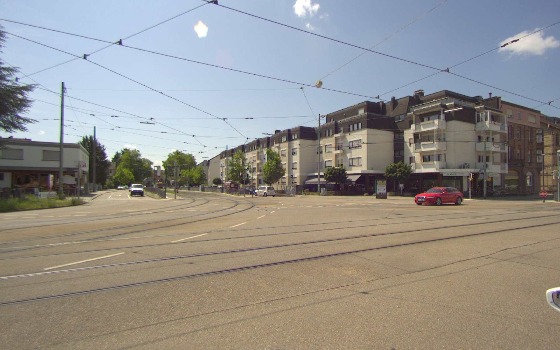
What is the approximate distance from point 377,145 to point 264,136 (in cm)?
2940

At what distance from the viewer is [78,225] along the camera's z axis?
34.7ft

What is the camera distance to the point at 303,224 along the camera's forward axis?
11004 millimetres

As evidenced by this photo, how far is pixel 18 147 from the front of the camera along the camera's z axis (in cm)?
3748

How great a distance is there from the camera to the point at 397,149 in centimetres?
4688

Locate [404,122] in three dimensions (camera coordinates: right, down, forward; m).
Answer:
(19.38, -8.38, 45.41)

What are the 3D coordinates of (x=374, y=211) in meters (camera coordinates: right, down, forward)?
(5.06, 1.81, 15.84)

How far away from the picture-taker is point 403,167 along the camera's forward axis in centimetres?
4046

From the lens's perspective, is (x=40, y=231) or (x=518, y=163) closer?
(x=40, y=231)

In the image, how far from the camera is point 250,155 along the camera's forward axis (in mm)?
73847

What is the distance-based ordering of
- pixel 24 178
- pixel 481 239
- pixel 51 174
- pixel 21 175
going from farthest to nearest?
pixel 24 178, pixel 21 175, pixel 51 174, pixel 481 239

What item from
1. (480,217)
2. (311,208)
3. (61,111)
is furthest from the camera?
(61,111)

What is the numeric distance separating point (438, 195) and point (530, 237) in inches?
643

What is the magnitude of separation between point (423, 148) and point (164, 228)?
3962cm

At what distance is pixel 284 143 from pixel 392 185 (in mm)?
22525

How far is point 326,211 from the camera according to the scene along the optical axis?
15284 mm

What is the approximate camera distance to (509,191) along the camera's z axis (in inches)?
1791

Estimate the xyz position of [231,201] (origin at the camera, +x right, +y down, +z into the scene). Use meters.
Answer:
(-4.54, 2.09, 25.68)

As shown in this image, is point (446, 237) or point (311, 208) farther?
point (311, 208)

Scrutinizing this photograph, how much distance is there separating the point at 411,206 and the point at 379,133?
28.4m

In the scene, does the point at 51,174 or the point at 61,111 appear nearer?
the point at 61,111

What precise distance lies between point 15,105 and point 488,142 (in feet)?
180

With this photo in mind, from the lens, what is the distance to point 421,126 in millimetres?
40980
